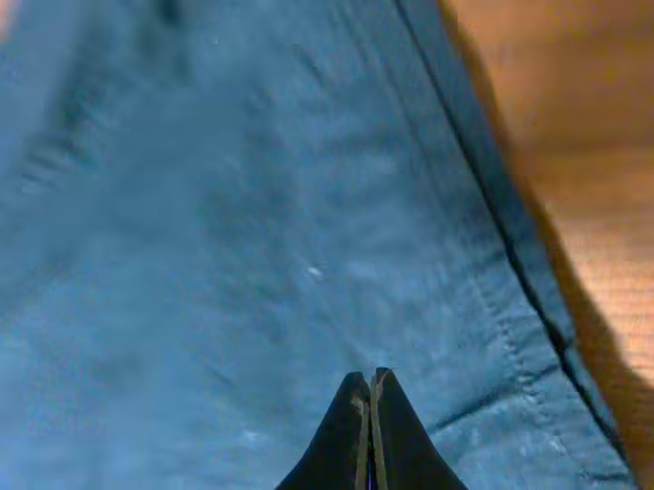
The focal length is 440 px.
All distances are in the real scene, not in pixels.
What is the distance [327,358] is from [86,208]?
131 millimetres

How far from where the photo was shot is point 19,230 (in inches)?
9.18

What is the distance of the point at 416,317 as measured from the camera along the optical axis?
0.152 metres

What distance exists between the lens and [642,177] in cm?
11.5

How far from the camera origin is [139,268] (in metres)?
0.204

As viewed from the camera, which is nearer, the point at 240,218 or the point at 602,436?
the point at 602,436

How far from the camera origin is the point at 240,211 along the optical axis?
174 millimetres

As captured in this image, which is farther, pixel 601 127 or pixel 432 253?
pixel 432 253

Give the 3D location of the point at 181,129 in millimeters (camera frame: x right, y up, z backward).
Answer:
(-56, 45, -179)

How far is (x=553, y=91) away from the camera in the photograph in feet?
0.395

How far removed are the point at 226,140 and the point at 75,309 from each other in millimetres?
124

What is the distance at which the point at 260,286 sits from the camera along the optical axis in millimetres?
177

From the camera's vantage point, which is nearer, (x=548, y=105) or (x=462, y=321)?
(x=548, y=105)

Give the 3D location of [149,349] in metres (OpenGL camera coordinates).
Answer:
(-0.081, -0.048, -0.211)

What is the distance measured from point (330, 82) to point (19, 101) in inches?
6.20

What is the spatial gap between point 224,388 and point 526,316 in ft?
0.427

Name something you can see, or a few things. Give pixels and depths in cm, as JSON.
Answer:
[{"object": "fabric", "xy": [209, 204], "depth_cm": 18.0}]

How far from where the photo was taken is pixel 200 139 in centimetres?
17.6
